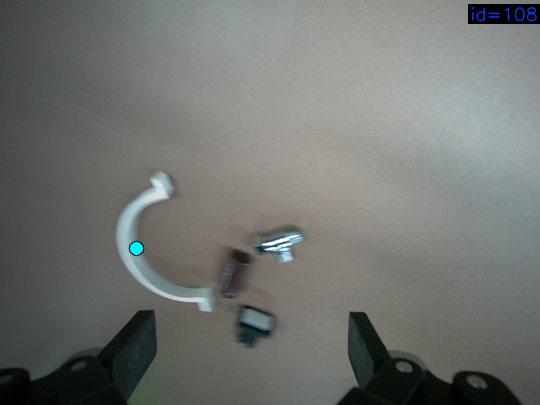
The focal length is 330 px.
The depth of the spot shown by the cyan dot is 45.2cm.
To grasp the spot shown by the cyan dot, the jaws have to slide left.
